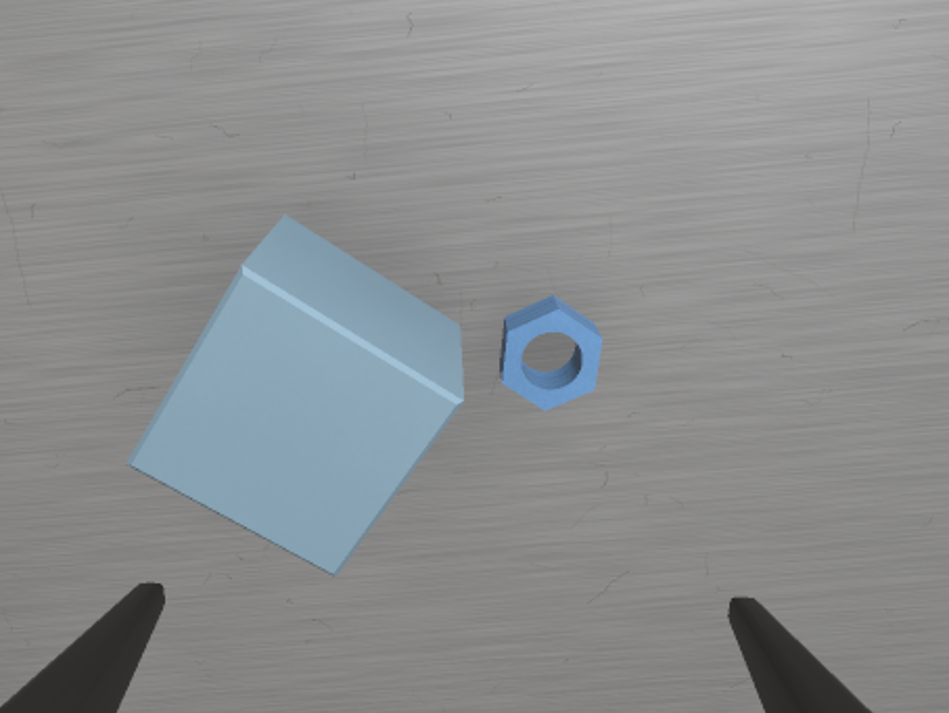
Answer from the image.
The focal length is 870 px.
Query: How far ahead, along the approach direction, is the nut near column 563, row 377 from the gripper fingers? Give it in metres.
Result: 0.058
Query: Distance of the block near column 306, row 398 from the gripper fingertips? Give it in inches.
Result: 1.6
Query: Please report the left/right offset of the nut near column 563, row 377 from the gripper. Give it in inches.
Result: 0.9 to the right
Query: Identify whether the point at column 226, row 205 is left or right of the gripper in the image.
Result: left
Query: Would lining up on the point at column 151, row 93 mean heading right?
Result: no
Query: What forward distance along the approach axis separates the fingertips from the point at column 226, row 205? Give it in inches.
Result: 2.4
